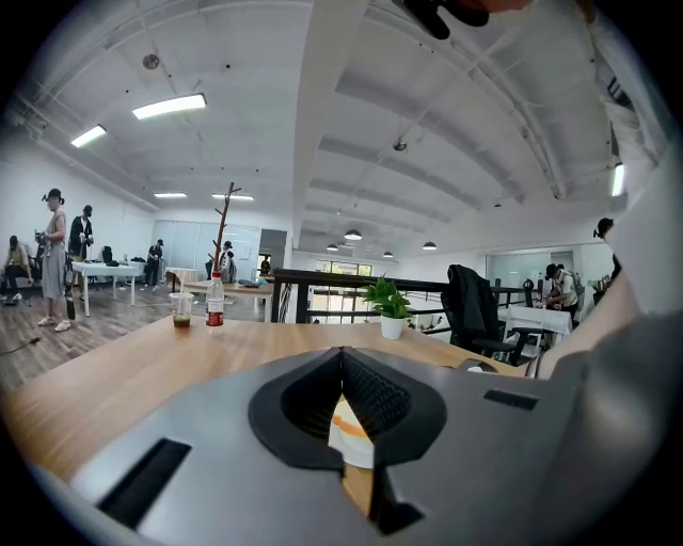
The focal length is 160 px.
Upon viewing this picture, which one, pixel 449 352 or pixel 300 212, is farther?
pixel 300 212

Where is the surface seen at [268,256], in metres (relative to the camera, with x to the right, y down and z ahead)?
(-2.506, -0.501, 5.284)

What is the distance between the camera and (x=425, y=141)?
2.47 metres

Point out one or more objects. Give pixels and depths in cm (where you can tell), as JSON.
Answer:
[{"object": "bottle", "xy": [216, 302], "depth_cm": 48.5}, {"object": "cup", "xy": [180, 310]}]

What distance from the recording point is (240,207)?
4896 mm

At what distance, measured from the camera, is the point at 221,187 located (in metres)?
4.46

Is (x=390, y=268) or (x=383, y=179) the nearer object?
(x=383, y=179)

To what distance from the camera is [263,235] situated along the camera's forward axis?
523.2 centimetres

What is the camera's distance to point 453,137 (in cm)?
205.0

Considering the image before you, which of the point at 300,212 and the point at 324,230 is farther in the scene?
the point at 324,230

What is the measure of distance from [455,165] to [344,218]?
4.41 m

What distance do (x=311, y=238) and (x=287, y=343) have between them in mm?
7013

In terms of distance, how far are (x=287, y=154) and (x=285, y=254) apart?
3.15 m

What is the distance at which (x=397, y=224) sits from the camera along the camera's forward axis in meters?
6.50

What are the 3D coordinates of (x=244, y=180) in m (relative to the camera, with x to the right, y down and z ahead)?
(-3.019, -2.846, 4.250)

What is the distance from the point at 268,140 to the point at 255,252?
3.46 m

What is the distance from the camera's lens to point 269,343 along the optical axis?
1.685ft

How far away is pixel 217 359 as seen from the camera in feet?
1.13
